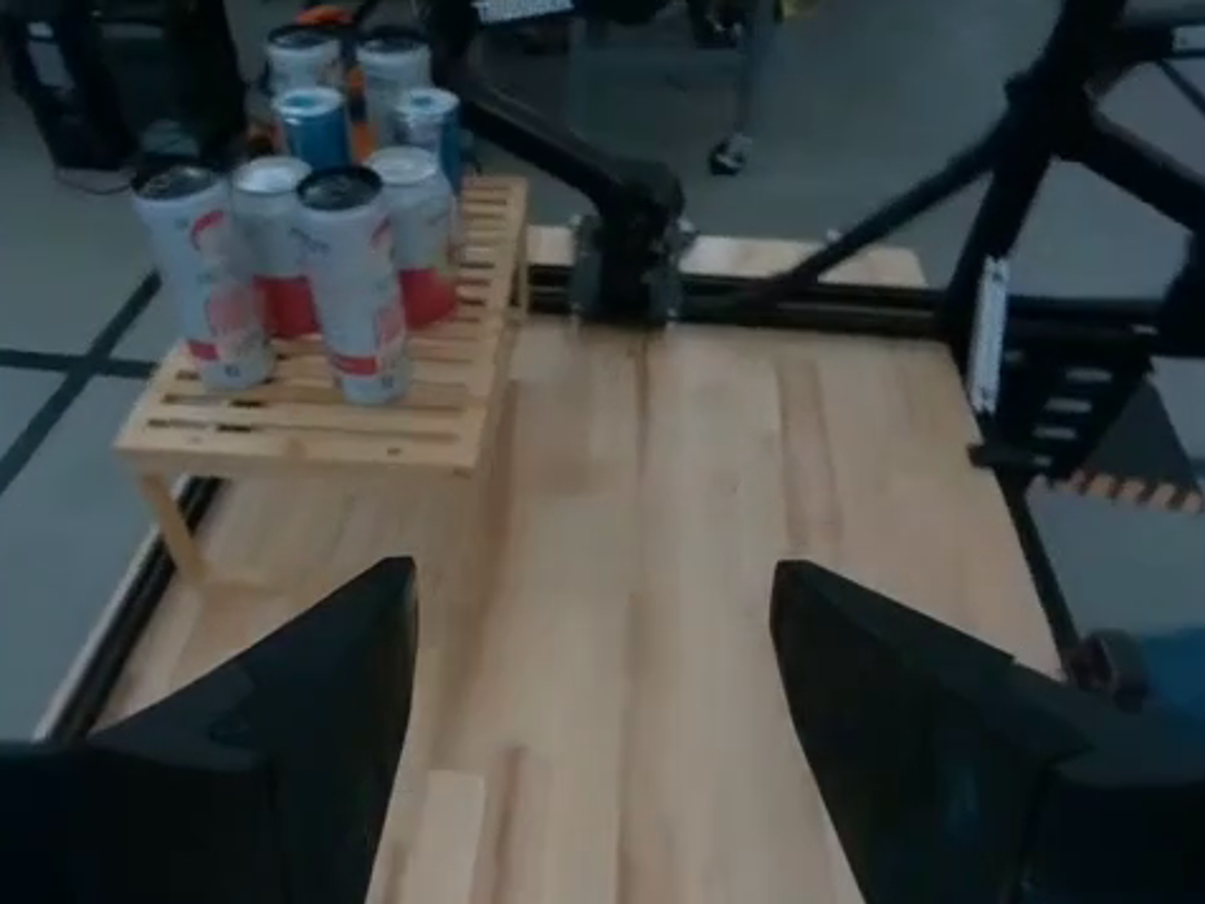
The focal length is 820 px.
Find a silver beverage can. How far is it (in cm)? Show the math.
Position in the image: (267, 178)
Opposite edges: (268, 157), (276, 337)
Span in pixels = √((276 - 268)² + (337 - 157)²) = 180 px
Actual span ≈ 13.1 cm
Depth = focal length · actual span / span in pixels = 820 · 13.1 / 180 = 59.7 cm
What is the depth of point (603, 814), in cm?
55.3
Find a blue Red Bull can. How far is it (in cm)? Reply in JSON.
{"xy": [429, 105], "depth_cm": 63.5}
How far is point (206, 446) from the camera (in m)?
0.561
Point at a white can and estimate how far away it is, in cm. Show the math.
Position in the image: (418, 198)
Opposite edges: (402, 147), (445, 317)
Span in pixels = √((445 - 402)² + (317 - 147)²) = 175 px
Actual span ≈ 12.7 cm
Depth = focal length · actual span / span in pixels = 820 · 12.7 / 175 = 59.5 cm
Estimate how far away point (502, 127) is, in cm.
82.2
